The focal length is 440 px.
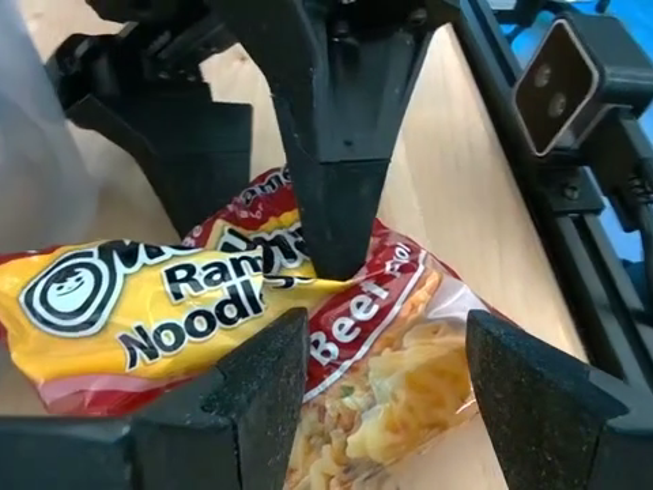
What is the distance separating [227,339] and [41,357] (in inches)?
1.59

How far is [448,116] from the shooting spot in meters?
0.20

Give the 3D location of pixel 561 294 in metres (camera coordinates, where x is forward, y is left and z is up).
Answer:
(0.160, -0.088, -0.019)

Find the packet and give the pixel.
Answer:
(245, 327)

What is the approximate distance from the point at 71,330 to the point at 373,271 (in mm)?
70

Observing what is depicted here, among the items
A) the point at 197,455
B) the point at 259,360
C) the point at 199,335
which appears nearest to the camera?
the point at 197,455

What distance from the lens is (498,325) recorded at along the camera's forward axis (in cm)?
9.3

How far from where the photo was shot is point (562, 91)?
0.18 meters

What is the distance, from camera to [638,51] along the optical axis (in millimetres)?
162

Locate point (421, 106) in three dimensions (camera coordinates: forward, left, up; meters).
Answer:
(0.204, -0.044, 0.064)

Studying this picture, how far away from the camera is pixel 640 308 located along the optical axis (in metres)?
0.15

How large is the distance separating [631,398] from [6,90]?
0.533 ft

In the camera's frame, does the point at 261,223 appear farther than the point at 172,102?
No

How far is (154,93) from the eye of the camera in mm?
153

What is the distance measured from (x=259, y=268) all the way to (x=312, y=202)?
0.02 meters

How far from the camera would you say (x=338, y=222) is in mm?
108

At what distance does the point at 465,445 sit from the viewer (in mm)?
130

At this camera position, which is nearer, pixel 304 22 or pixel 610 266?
pixel 304 22
